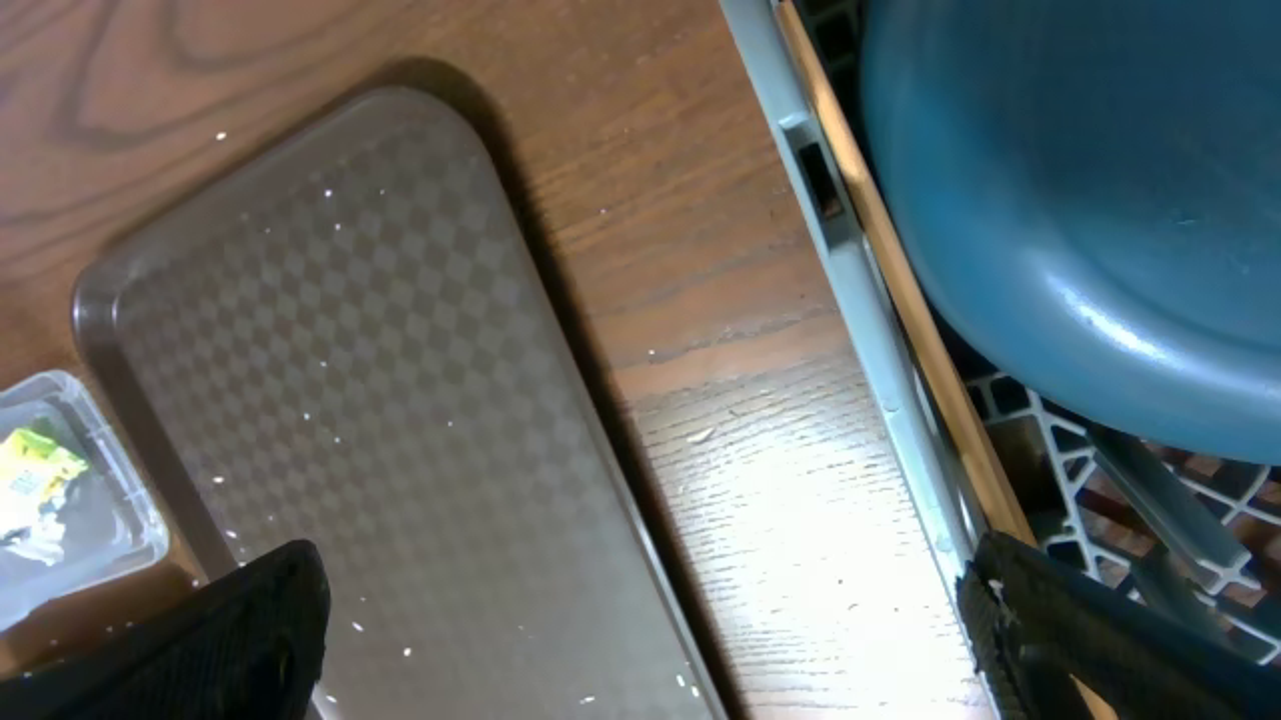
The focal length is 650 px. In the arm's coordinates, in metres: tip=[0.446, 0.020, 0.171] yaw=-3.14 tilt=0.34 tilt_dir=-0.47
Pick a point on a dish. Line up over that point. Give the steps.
Dish: pixel (1081, 221)
Going straight down, the gripper lands at: (773, 327)
Offset right in the picture ≈ 0.073 m
Offset up in the picture ≈ 0.051 m
Picture right, in the arm's axes = (cos(yaw), sin(yaw)) = (cos(-3.14), sin(-3.14)) = (-1.000, -0.002)
Picture up, in the arm's axes = (-sin(yaw), cos(yaw)) = (0.002, -1.000)
Move = offset right * picture right + offset up * picture up = 0.073 * (-1.000, -0.002) + 0.051 * (0.002, -1.000) = (-0.073, -0.051) m
Target = tip + move = (0.446, 0.020) + (-0.073, -0.051) = (0.373, -0.031) m
Length of the move = sqrt((-0.073)^2 + (-0.051)^2) = 0.089 m
Lined up already (within 0.02 m)? 0.089 >= 0.02, so no
